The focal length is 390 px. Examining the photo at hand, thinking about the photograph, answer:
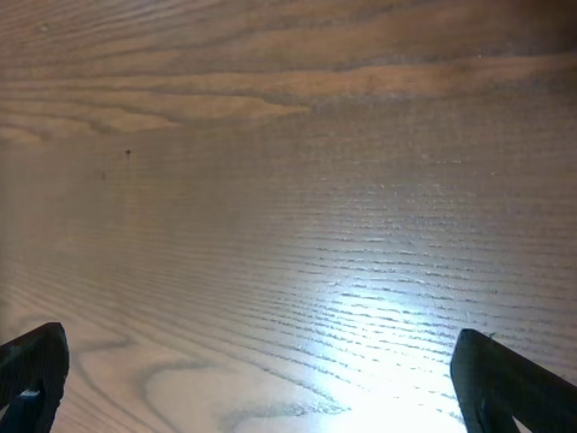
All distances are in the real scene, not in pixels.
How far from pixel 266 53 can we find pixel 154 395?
28.7 centimetres

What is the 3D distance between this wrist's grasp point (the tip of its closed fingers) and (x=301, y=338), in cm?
16.5

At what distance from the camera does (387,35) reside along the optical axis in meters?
0.208

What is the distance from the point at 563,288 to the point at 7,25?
504 mm

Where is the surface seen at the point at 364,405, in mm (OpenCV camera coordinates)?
(45, 114, 238)

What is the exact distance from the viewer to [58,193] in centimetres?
36.0

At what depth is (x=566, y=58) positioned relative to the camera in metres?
0.175

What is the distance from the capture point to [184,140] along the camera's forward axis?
28.0 centimetres

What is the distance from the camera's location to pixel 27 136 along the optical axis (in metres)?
0.376

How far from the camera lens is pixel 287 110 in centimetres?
23.9

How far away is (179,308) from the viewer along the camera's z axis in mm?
301

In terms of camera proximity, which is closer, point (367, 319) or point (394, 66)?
point (394, 66)

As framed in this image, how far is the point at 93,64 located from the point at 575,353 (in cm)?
37.6

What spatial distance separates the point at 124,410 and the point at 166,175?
22.7 centimetres

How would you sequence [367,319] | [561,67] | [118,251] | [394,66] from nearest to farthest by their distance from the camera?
1. [561,67]
2. [394,66]
3. [367,319]
4. [118,251]

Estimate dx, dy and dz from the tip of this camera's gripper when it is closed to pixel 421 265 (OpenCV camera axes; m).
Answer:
(0.077, -0.008, 0.119)

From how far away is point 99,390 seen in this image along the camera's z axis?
1.195 ft

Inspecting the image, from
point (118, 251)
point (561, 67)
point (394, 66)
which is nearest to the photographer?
point (561, 67)

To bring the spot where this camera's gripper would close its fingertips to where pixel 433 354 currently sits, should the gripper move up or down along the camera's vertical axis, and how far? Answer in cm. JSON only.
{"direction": "down", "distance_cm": 4.0}

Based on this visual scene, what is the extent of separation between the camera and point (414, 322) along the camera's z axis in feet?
0.716

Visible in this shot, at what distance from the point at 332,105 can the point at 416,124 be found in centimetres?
4.8

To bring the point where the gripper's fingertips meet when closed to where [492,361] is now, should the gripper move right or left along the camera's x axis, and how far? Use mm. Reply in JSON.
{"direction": "right", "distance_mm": 48}

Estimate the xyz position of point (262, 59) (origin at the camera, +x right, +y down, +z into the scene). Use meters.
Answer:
(-0.017, -0.098, 0.243)

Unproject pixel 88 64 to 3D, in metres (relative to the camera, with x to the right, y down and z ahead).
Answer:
(-0.172, -0.131, 0.321)

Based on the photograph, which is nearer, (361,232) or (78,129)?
(361,232)

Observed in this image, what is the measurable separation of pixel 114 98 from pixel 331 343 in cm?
25.3
